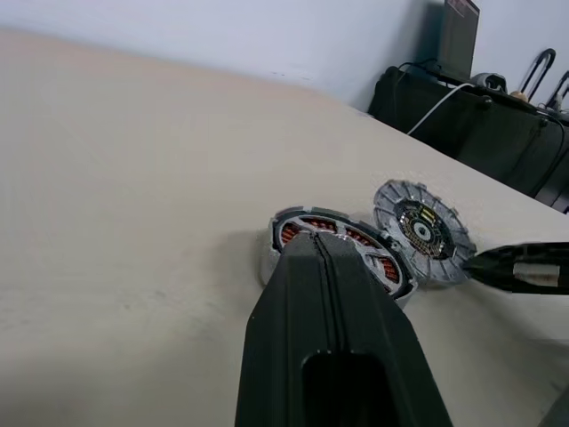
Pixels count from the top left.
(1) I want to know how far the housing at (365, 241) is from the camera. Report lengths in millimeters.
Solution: Around 220 millimeters
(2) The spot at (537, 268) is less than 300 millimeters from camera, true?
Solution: Yes
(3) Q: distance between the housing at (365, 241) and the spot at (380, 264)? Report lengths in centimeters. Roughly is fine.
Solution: Around 2 centimeters
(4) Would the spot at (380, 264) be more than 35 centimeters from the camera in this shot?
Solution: No
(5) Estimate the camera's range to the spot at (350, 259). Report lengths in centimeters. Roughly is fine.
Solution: Around 8 centimeters
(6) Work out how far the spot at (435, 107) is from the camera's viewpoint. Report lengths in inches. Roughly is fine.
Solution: Around 34 inches
